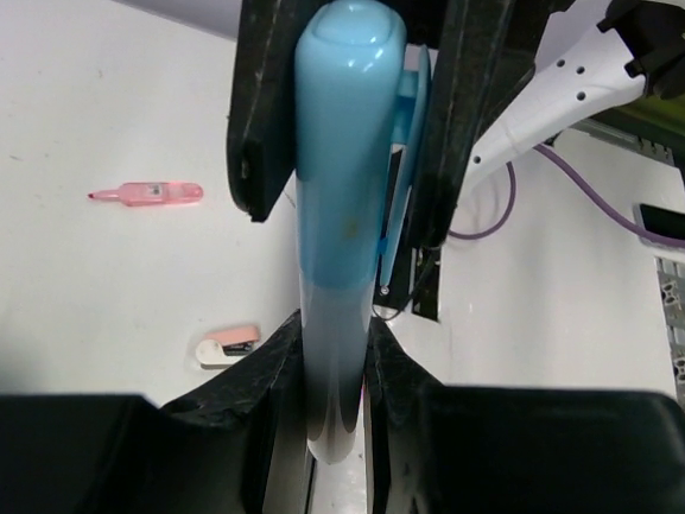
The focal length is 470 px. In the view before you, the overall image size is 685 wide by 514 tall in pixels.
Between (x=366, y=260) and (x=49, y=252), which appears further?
(x=49, y=252)

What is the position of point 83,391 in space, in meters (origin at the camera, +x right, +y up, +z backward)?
(-0.245, -0.127, -0.442)

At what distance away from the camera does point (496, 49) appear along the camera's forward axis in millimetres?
63

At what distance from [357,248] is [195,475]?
5.1cm

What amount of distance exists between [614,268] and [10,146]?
81.3 centimetres

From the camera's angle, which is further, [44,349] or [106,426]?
[44,349]

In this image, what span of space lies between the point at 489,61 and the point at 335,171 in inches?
1.03

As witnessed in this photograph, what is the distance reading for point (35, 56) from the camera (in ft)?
1.863

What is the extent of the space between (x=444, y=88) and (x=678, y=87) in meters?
0.406

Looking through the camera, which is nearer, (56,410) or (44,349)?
(56,410)

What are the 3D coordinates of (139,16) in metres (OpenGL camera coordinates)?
(-0.272, 0.323, -0.637)

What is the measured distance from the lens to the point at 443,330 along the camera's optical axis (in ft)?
1.883

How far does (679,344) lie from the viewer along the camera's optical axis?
0.673m

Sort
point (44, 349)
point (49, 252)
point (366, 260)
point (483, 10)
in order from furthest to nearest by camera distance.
point (49, 252)
point (44, 349)
point (366, 260)
point (483, 10)

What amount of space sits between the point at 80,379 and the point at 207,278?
0.156m

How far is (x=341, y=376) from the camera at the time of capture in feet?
0.297

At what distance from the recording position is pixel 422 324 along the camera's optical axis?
1.855 feet

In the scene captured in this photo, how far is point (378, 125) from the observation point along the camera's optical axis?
66mm

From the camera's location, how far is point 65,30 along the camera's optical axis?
59.5cm

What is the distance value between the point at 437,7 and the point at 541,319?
0.585 meters

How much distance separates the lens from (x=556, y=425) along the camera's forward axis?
3.2 cm

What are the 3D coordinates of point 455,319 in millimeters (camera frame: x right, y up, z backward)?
(144, -80, -588)

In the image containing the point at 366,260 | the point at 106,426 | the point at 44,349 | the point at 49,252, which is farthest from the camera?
the point at 49,252
